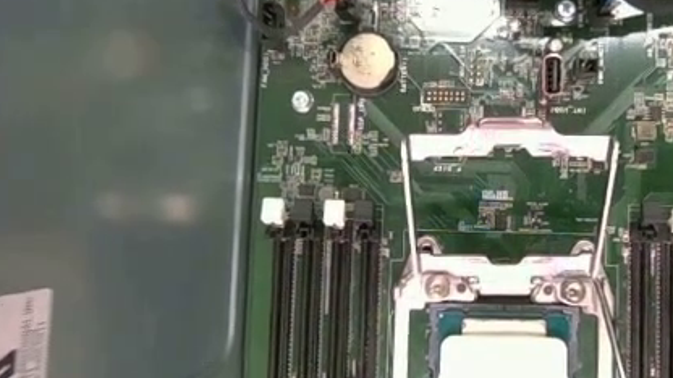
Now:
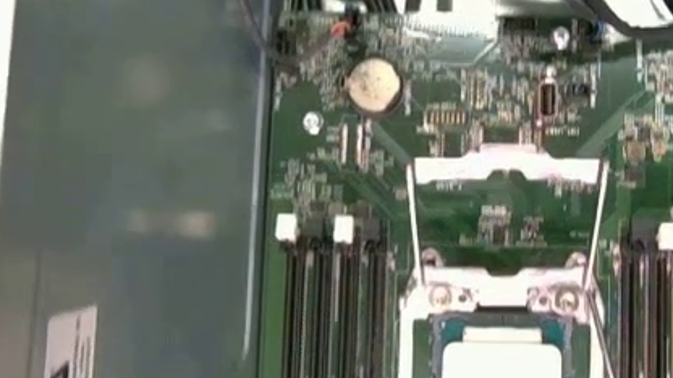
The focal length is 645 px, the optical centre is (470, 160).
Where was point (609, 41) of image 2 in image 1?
[617, 15]
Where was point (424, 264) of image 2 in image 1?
[421, 251]
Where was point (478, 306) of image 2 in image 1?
[478, 295]
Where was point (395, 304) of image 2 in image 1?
[390, 294]
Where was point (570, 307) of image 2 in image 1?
[576, 297]
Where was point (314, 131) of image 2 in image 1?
[304, 111]
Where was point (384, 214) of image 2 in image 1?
[378, 198]
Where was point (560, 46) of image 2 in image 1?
[565, 19]
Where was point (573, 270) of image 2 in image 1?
[580, 257]
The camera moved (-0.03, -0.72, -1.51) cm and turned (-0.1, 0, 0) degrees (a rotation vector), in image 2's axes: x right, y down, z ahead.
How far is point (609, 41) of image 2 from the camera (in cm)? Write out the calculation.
In image 1: (617, 15)
Lens distortion: small
Without the rotation = (617, 15) rotated by (0.1, 0, 0) degrees = (617, 14)
Disparity in y = 14 − 41 = -27 px
Pixels from centre = 14 − 160 = -146 px
Depth = (focal length × move down − pixels from centre × move ahead) / disparity = (645 × (-0.72) − (-146) × (-1.51)) / (-27) = (-464.4 − 220.46) / (-27) = -684.86 / (-27) = 25.4 cm
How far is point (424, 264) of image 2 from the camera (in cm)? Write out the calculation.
In image 1: (421, 251)
Lens distortion: small
Without the rotation = (421, 251) rotated by (0.1, 0, 0) degrees = (421, 250)
Disparity in y = 250 − 264 = -14 px
Pixels from centre = 250 − 160 = 90 px
Depth = (focal length × move down − pixels from centre × move ahead) / disparity = (645 × (-0.72) − 90 × (-1.51)) / (-14) = (-464.4 − (-135.9)) / (-14) = -328.5 / (-14) = 23.5 cm
